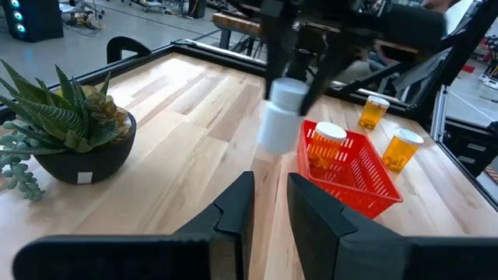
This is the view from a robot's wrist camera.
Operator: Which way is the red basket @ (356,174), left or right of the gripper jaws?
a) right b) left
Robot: a
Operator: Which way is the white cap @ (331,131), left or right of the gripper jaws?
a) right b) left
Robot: a
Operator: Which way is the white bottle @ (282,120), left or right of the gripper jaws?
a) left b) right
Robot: b
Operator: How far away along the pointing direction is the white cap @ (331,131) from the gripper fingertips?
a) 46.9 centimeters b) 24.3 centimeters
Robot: b
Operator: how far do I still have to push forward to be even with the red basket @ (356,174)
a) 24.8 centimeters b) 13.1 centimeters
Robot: a
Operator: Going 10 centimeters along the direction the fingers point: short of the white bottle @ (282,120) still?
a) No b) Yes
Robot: b
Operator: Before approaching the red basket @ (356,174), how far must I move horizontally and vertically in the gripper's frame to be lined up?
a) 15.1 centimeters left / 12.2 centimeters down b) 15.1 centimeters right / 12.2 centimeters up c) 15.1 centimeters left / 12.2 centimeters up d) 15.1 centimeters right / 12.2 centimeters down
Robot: d
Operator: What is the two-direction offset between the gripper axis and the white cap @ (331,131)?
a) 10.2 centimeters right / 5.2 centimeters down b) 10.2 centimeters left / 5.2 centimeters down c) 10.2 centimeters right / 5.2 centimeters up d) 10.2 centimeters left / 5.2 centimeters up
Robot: a
